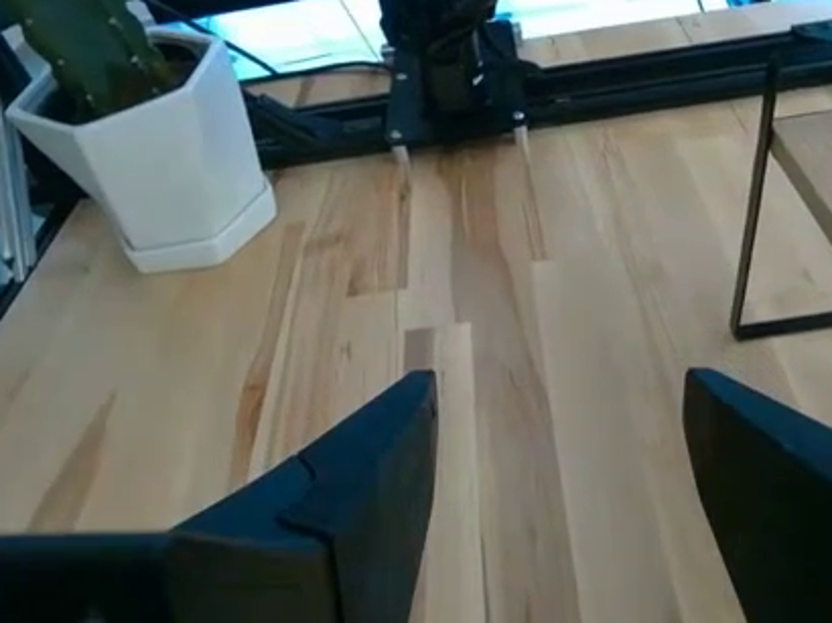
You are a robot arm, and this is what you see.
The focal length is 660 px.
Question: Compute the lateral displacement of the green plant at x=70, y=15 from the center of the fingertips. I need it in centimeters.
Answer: It's 27 centimeters left.

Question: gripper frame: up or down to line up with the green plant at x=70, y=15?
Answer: The gripper should go up.

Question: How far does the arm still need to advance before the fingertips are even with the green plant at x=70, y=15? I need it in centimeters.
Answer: 32 centimeters ahead.

